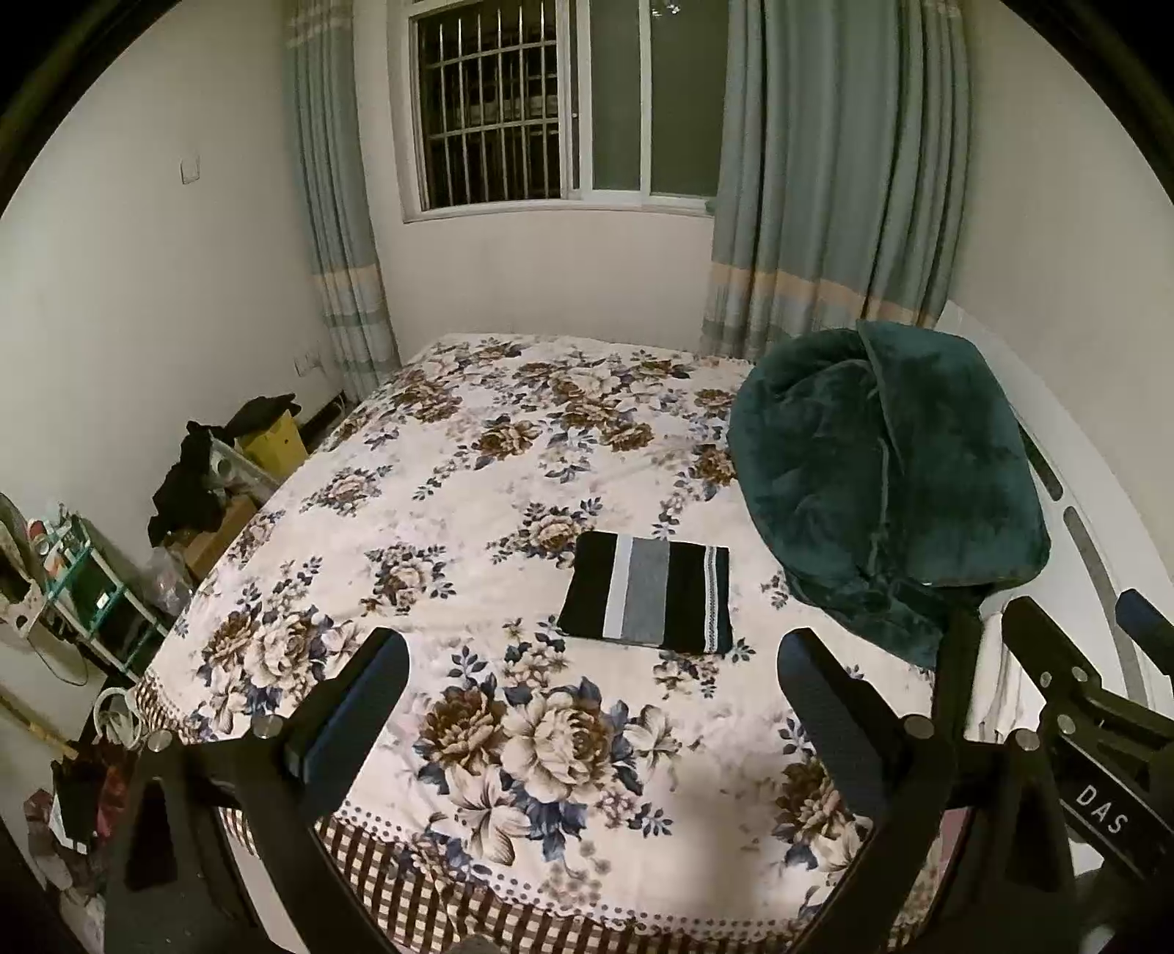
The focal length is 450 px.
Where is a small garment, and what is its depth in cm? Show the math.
Location: (637, 591)
Endpoints: (570, 582), (727, 603)
Apparent span = sqrt((727 - 570)**2 + (603 - 582)**2) = 158 px
Actual span ~ 29.1 cm
Depth = focal length * actual span / apparent span = 450 * 29.1 / 158 = 82.9 cm
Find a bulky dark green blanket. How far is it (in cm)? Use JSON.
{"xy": [878, 448], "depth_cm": 82.1}
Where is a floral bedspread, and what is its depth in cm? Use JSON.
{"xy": [548, 787], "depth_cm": 57.5}
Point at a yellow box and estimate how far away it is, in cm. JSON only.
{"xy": [279, 452], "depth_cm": 163.8}
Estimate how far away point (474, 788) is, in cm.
56.4
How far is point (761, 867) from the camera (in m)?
0.458
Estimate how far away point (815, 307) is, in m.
1.384
